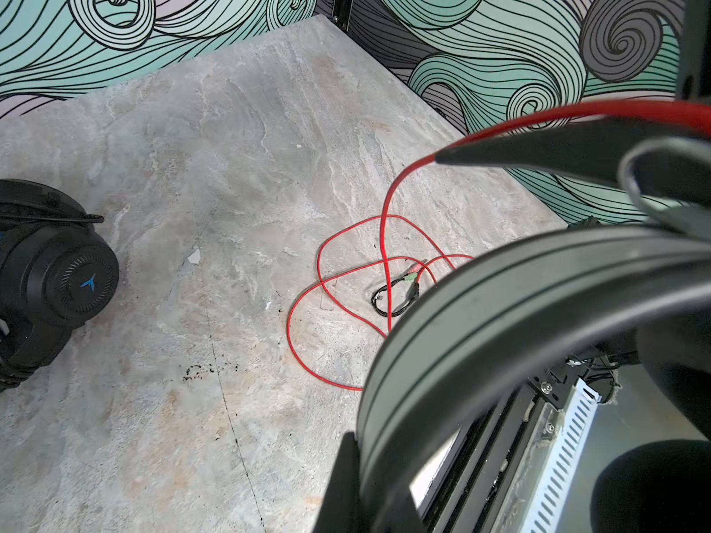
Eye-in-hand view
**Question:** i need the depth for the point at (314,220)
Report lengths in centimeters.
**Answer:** 46.5

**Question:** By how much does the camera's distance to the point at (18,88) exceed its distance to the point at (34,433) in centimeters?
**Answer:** 13.7

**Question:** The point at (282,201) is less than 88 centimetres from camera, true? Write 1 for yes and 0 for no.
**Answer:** 1

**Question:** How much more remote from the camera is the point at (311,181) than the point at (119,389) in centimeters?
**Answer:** 17.6

